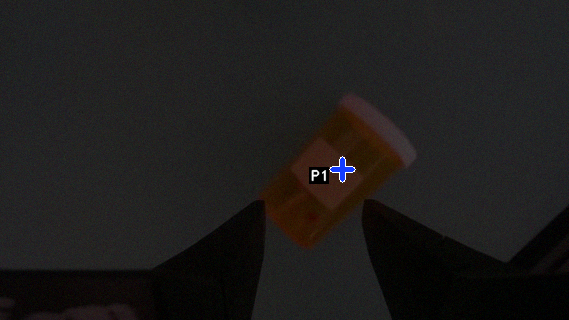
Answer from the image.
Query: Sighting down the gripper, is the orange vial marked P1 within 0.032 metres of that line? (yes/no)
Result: Yes
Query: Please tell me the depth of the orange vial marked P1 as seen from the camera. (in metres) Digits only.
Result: 0.124
